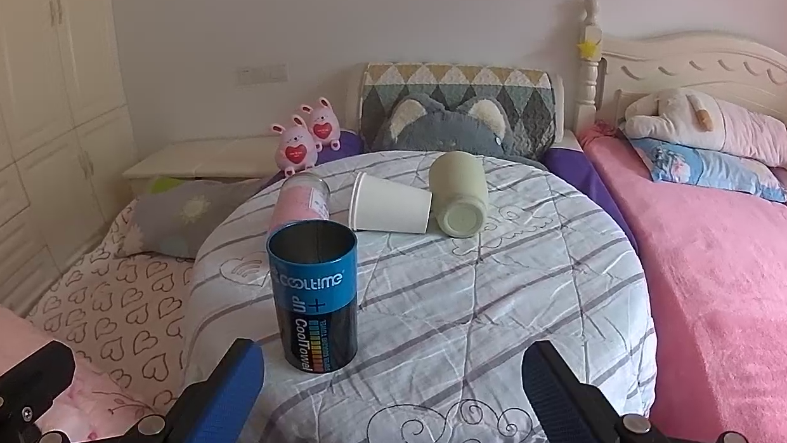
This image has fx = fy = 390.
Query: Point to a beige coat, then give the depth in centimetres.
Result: can't see any beige coat
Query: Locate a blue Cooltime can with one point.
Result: (316,294)
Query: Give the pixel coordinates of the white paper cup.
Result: (389,204)
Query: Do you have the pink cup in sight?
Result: yes
